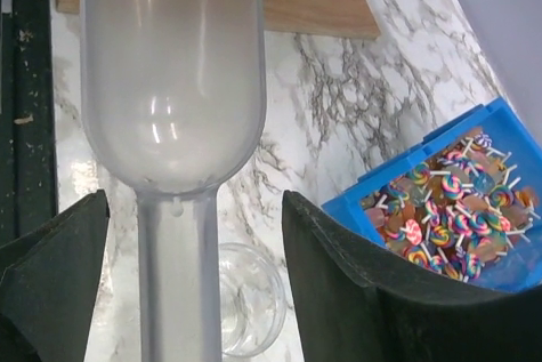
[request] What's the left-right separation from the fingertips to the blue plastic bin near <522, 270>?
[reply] For the blue plastic bin near <522, 270>: 29.0 cm to the right.
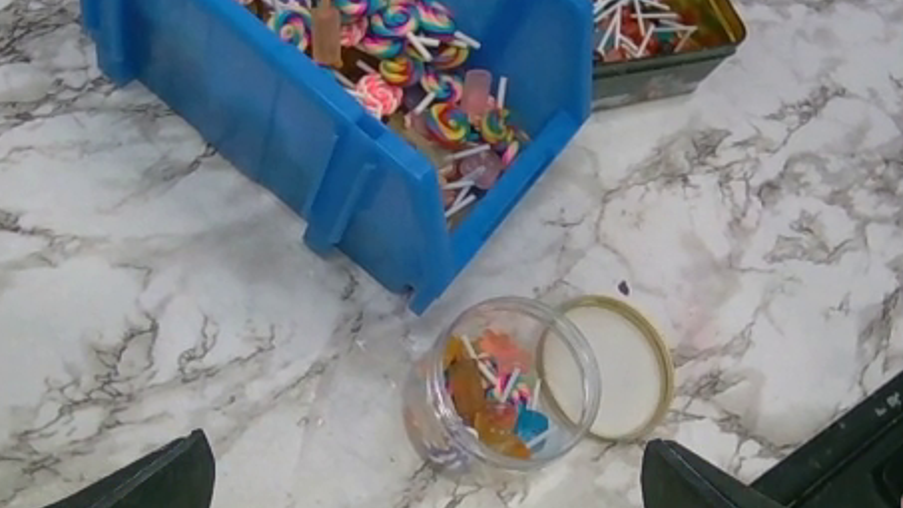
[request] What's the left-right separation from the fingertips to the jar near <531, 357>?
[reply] For the jar near <531, 357>: 4.6 cm to the right.
